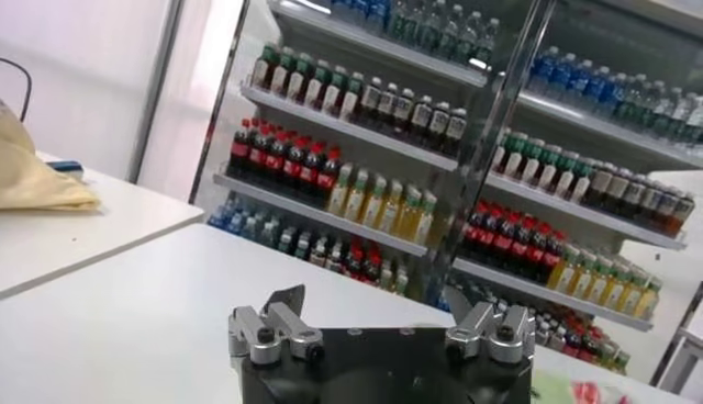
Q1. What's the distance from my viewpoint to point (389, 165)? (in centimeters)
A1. It's 175.4 cm away.

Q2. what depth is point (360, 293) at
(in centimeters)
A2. Close to 58.0 cm.

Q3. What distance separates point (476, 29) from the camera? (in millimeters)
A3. Around 1447 mm.

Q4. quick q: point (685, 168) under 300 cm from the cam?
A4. Yes

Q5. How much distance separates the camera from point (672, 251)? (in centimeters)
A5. The camera is 154.5 cm from point (672, 251).

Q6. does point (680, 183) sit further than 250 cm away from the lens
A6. No

